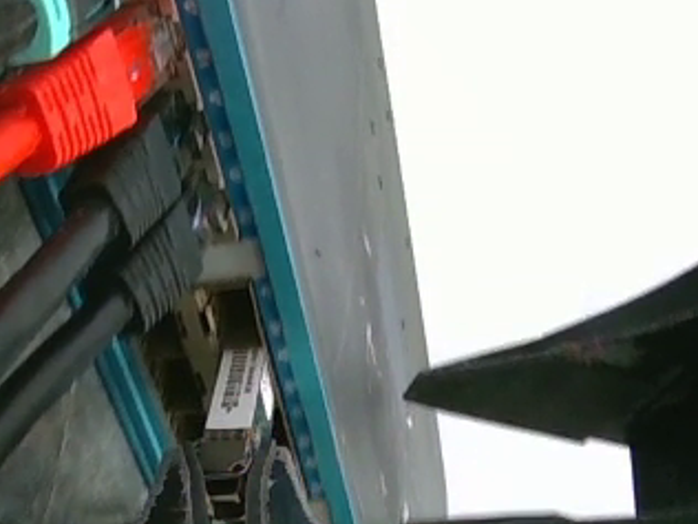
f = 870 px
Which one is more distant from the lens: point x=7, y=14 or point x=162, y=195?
Point x=162, y=195 is the farther one.

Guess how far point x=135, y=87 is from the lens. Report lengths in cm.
Somewhere near 12.6 cm.

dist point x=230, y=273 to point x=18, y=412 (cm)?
Just about 6.0 cm.

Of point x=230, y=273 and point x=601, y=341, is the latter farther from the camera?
yes

